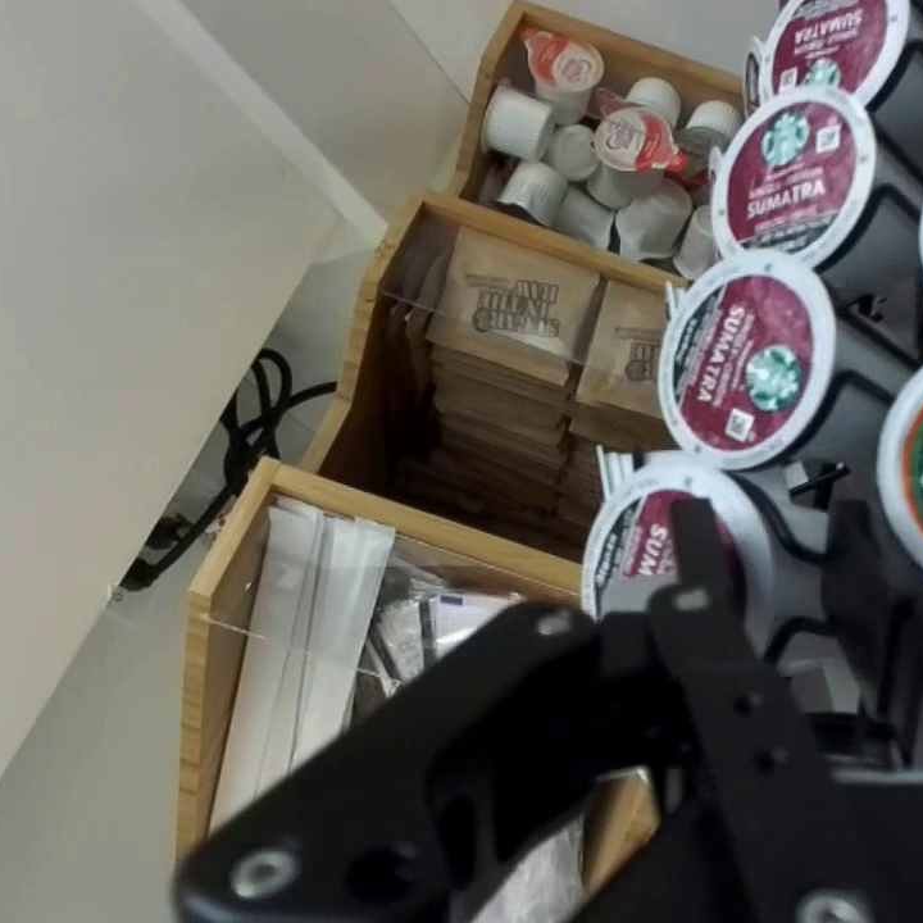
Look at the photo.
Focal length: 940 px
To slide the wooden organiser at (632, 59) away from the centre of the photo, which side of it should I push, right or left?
Left.
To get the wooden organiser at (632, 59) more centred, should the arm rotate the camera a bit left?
No.
